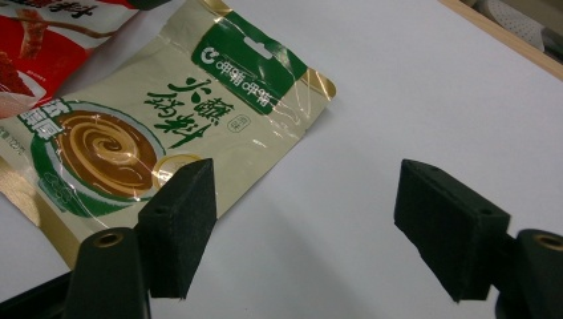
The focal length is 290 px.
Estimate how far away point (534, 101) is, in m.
0.260
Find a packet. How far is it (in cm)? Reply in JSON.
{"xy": [215, 96], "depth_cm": 19.0}
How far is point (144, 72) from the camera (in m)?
0.184
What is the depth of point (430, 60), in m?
0.267
